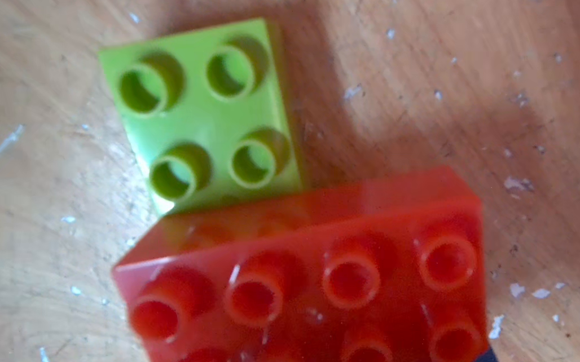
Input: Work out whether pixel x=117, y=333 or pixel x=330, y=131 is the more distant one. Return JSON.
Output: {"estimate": "pixel x=117, y=333"}
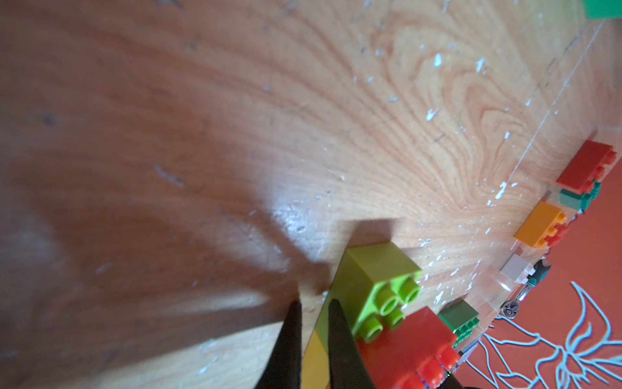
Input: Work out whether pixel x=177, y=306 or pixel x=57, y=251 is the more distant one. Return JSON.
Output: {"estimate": "pixel x=177, y=306"}
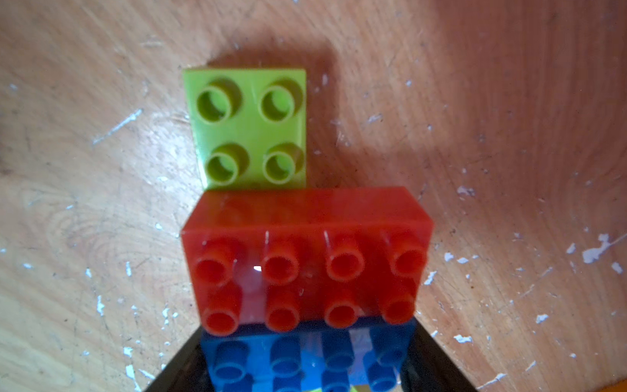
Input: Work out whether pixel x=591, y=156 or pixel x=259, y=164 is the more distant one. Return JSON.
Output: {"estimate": "pixel x=591, y=156"}
